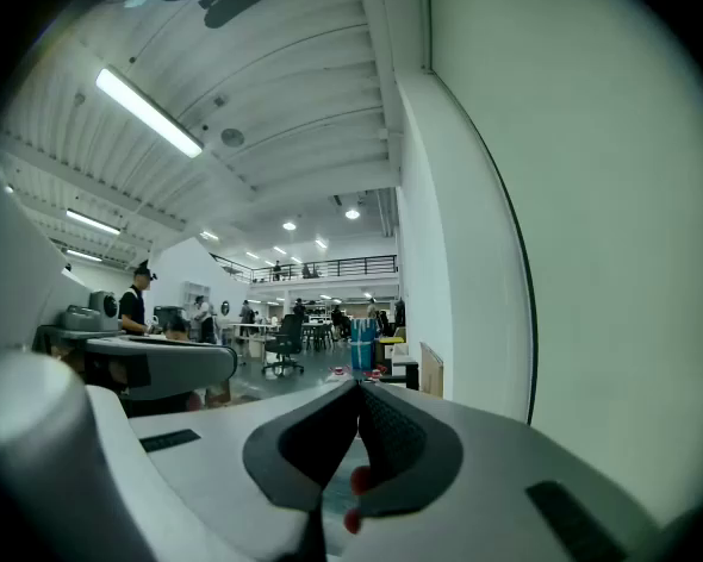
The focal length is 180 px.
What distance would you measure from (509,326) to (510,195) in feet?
1.277

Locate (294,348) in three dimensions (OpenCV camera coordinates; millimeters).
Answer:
(-948, 1110, 2815)

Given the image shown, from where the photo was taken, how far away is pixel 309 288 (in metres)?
4.695

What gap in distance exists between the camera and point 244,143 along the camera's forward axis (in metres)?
1.507

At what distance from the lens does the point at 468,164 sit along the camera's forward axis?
0.492 m

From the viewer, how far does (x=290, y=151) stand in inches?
67.74

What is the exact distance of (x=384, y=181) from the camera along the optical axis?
1905 millimetres

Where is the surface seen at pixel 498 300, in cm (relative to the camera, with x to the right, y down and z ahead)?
(39.1, 5.0, 39.1)

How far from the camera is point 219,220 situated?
254.9cm

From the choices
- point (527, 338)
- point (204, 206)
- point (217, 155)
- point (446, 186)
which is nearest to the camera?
point (527, 338)

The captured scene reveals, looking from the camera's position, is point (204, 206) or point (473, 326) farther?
point (204, 206)

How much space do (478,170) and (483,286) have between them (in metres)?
0.411

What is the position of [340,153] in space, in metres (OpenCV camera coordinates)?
(-0.144, -1.452, 1.801)

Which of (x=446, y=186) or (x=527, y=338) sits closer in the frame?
(x=527, y=338)

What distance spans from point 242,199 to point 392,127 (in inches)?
86.50

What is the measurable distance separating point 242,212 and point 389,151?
7.223ft

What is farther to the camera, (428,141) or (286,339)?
(286,339)

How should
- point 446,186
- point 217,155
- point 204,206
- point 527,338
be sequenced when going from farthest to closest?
1. point 204,206
2. point 217,155
3. point 446,186
4. point 527,338

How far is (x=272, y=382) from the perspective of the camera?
7.843 feet

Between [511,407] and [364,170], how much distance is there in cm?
234.9

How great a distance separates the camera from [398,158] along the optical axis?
169.4 cm

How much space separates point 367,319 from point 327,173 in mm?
2367

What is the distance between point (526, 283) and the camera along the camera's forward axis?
0.369 m
